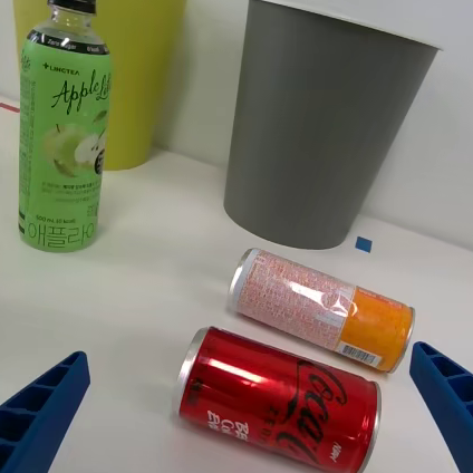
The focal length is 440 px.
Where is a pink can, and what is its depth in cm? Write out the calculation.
Pixel: (322, 309)
Edge pixels: (234, 274), (407, 344)
Span in the image = sqrt((407 - 234)^2 + (344 - 274)^2) = 187 px
Real span ≈ 13.3 cm
Distance from the camera = focal length * real span / span in the image = 440 * 13.3 / 187 = 31.3 cm
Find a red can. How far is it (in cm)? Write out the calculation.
Pixel: (279, 401)
Edge pixels: (181, 369), (376, 435)
Span in the image = sqrt((376 - 181)^2 + (435 - 369)^2) = 206 px
Real span ≈ 10.4 cm
Distance from the camera = focal length * real span / span in the image = 440 * 10.4 / 206 = 22.2 cm
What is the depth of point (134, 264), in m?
0.38
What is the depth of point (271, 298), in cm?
32.1
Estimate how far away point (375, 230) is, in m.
0.58
